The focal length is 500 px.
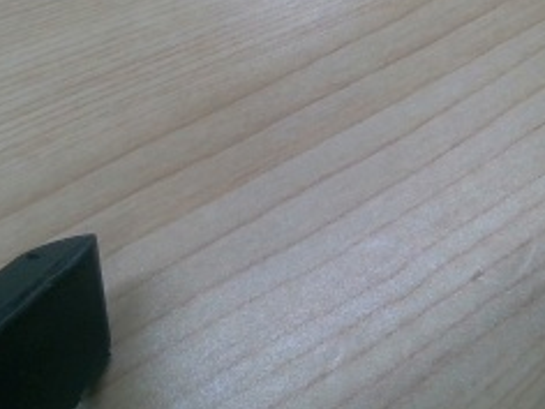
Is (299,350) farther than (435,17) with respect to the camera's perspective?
No

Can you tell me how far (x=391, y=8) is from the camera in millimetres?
135

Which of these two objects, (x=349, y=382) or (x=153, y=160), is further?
(x=153, y=160)

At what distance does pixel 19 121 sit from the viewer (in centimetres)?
12.1

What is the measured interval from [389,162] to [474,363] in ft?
0.151

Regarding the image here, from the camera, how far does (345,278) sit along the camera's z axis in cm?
9.9

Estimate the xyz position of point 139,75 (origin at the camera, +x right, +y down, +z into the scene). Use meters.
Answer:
(-0.033, -0.032, 0.126)

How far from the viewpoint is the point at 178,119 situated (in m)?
0.119

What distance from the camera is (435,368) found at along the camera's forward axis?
0.295 feet

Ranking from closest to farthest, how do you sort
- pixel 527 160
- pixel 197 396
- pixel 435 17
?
pixel 197 396
pixel 527 160
pixel 435 17

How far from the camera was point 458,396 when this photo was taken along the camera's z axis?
3.44 inches

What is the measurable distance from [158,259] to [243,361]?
0.027 meters

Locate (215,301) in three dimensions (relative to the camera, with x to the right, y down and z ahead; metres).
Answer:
(-0.011, 0.019, 0.098)

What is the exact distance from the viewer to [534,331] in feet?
0.303

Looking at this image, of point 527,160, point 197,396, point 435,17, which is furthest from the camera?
point 435,17

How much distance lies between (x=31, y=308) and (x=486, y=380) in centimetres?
7.6

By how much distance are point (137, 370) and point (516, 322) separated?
2.85 inches

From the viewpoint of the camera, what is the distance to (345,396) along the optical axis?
8.8 cm

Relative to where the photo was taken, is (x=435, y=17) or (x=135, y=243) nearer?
(x=135, y=243)

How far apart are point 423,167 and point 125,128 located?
0.226ft

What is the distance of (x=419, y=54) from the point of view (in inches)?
4.99

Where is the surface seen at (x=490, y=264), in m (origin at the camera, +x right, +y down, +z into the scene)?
(0.044, 0.012, 0.099)

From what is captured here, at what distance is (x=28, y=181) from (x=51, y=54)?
38 millimetres
